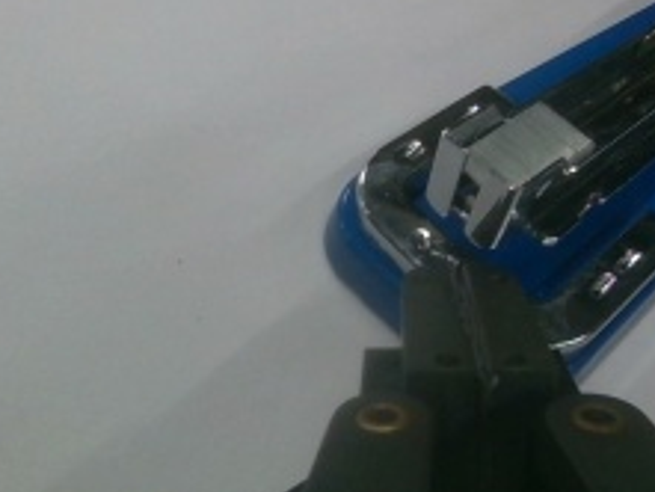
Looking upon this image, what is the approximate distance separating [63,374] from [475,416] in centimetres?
7.5

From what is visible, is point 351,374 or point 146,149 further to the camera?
point 146,149

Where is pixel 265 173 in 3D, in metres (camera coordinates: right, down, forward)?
(-0.013, -0.015, 0.141)

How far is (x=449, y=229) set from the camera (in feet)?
0.335

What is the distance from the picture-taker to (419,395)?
0.073m

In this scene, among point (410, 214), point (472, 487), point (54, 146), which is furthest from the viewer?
point (54, 146)

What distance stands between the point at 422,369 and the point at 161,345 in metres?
0.061

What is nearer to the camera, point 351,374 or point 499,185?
point 499,185

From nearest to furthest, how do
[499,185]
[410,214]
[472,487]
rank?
[472,487] < [499,185] < [410,214]

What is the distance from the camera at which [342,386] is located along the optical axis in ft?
0.375

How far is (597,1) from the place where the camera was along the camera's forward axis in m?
0.186

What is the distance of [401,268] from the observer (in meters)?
0.116

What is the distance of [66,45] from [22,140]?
30mm

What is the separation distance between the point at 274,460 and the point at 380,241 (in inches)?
1.66

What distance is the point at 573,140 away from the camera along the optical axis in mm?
106

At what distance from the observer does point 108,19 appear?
0.546 feet

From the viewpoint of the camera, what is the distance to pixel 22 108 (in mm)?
148

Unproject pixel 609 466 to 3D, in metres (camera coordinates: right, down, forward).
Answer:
(0.027, 0.021, 0.058)

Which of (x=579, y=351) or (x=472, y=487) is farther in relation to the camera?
(x=579, y=351)

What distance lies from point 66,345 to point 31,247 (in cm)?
2.3

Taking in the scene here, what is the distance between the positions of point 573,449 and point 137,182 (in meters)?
0.105

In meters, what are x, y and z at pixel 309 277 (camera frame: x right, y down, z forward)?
(-0.003, 0.006, 0.127)

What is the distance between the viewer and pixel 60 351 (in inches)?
4.57
